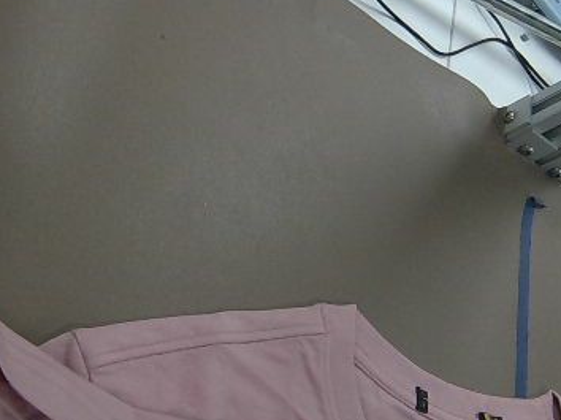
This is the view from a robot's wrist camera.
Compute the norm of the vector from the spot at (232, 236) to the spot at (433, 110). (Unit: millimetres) 199 millimetres.
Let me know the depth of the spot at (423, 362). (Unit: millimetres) 406 millimetres.
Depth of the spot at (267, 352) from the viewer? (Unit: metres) 0.35 metres.
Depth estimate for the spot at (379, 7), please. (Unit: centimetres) 68 centimetres.
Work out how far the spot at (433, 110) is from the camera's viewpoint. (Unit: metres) 0.49 metres.
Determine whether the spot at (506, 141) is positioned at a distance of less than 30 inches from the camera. Yep.
